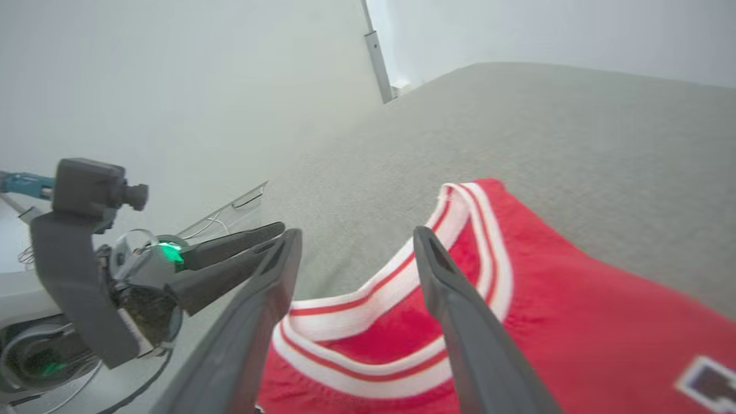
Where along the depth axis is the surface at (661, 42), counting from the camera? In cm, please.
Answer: 40.1
